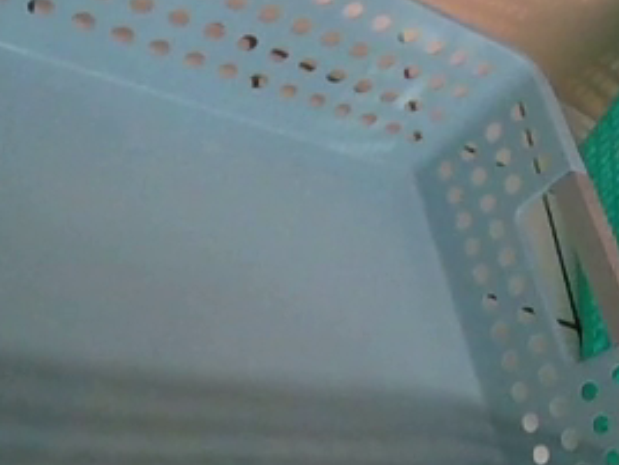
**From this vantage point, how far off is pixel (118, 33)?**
35.4 centimeters

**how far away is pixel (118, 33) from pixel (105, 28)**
0.6 centimeters

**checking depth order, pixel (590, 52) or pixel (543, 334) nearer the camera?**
Pixel (543, 334)

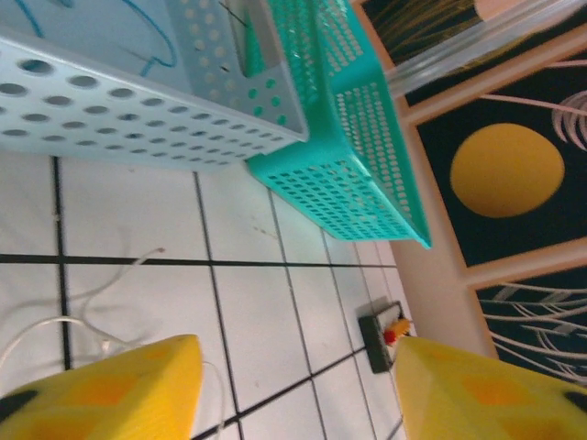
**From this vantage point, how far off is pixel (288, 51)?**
33.2 centimeters

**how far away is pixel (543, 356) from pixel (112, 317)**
68.9 centimeters

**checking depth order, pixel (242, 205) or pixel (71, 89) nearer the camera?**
Pixel (71, 89)

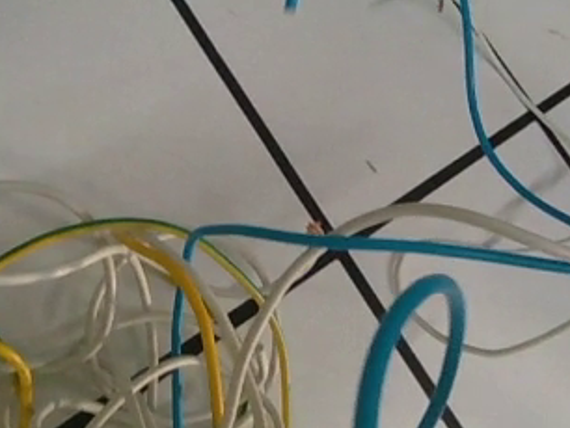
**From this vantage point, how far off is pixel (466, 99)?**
23.2 centimeters

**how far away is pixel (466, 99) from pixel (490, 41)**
3.1 centimeters

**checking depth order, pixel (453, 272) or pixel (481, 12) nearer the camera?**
Pixel (453, 272)

